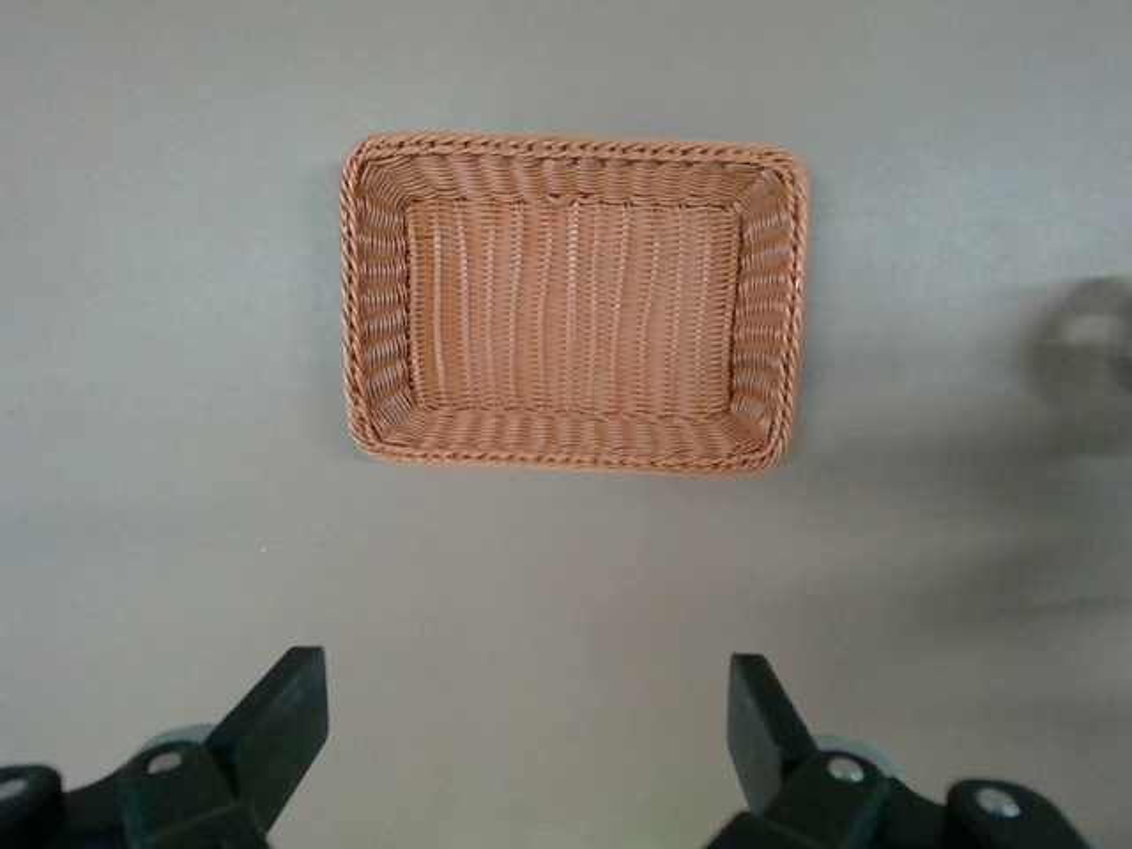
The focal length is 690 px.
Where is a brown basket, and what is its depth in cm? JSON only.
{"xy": [563, 301], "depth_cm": 57.0}
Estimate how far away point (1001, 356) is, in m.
0.575
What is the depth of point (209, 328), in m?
0.581
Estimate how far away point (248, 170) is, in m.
0.557
